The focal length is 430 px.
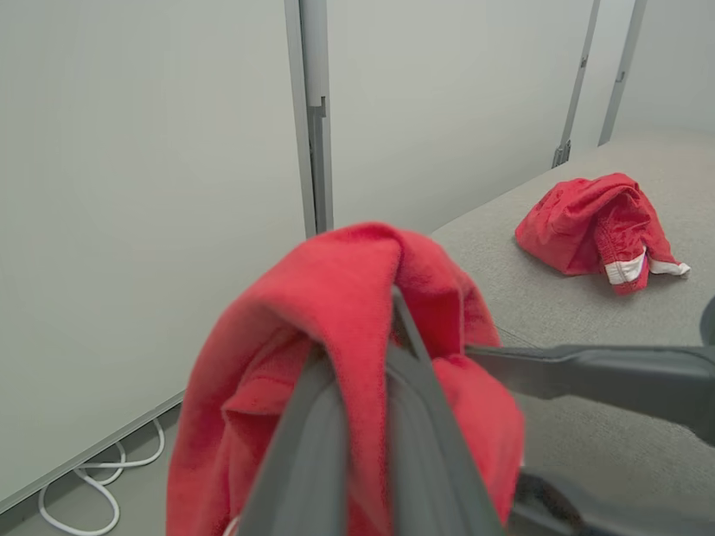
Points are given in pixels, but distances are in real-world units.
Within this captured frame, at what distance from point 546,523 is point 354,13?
0.761 metres

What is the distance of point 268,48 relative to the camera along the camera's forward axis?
613 mm

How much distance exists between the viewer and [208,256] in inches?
26.37

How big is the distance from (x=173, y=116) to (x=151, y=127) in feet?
0.103

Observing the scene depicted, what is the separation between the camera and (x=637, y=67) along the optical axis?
118.6 centimetres

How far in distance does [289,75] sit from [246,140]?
12.1 cm

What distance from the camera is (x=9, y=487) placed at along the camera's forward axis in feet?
1.886

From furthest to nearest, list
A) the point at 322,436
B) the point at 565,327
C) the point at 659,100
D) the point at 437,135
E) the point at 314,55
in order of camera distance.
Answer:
the point at 659,100, the point at 437,135, the point at 314,55, the point at 565,327, the point at 322,436

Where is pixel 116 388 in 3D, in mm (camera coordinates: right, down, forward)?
(-358, 180, 639)

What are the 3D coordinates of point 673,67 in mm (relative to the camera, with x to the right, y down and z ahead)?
(881, -563, 1109)

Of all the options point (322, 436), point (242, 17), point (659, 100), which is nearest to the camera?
point (322, 436)

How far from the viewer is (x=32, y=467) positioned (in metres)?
0.588

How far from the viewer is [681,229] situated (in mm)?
546

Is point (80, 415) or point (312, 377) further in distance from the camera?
point (80, 415)

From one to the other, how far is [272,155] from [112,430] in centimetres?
49.8

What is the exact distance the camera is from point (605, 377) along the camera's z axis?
4.39 inches

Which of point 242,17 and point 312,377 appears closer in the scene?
point 312,377

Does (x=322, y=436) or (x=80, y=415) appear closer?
(x=322, y=436)

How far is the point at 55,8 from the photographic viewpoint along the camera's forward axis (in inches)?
16.95

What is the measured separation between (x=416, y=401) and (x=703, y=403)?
0.084m

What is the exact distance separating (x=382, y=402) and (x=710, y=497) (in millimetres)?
407

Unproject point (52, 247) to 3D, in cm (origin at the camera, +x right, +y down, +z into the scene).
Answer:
(-36.3, -2.4, 51.1)

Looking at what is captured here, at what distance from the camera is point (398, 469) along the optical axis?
63 mm
